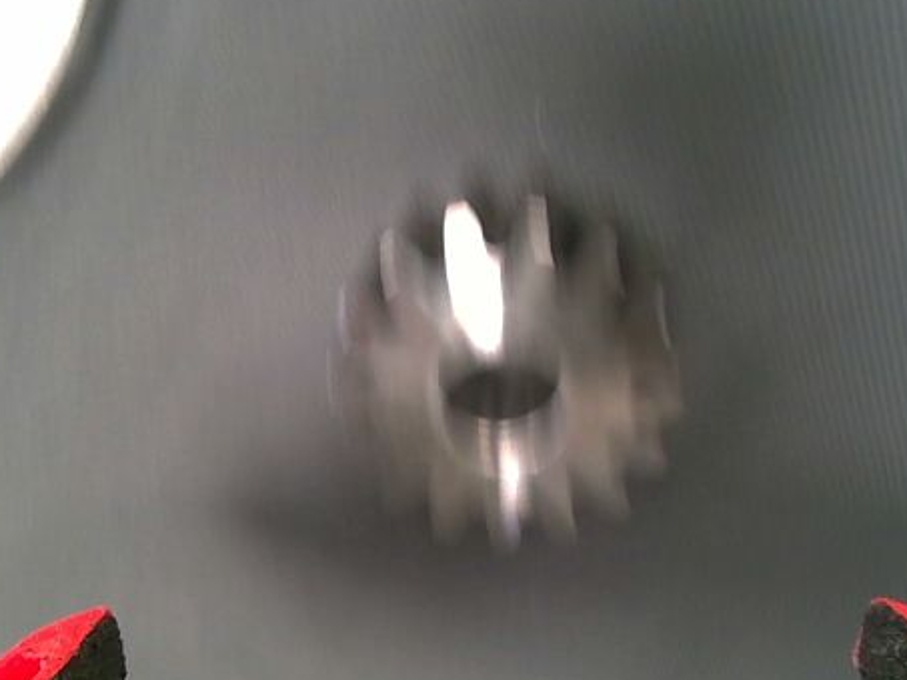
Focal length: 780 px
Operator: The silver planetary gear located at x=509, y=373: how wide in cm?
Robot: Probably around 5.1 cm.
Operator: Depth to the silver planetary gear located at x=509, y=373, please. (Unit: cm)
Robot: I'd say 11.7 cm.
